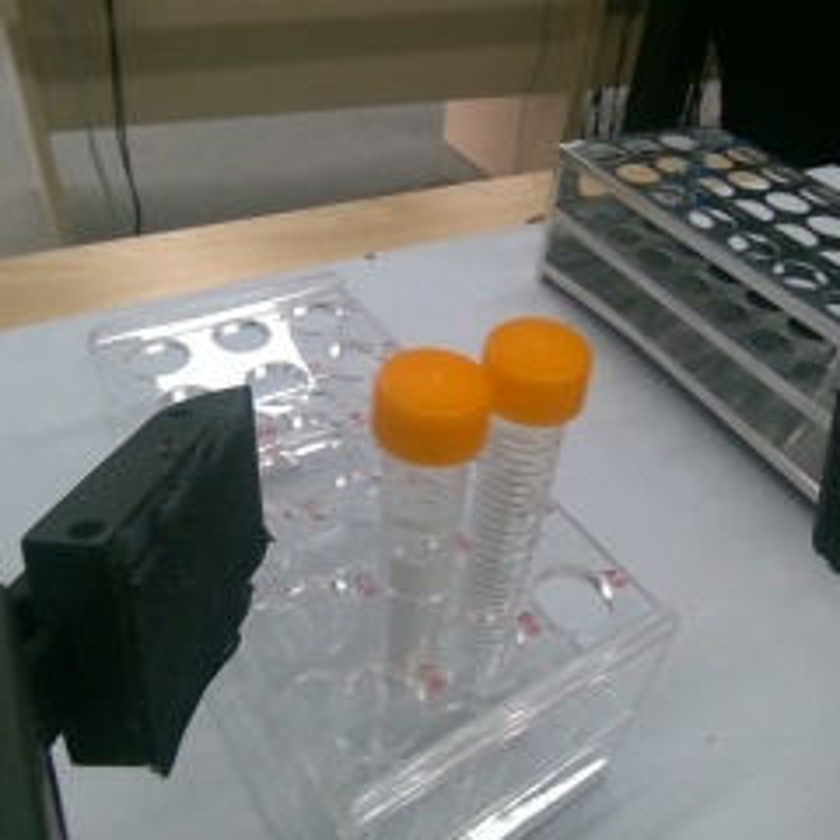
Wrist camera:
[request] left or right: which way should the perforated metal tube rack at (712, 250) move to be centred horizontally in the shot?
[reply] left
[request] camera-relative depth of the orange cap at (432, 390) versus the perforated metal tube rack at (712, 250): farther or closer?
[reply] closer
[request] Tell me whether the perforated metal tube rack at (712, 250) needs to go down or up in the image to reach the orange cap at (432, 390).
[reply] down
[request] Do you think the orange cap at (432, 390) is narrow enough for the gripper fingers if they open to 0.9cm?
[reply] no
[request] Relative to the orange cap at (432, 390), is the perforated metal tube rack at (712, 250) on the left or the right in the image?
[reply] right
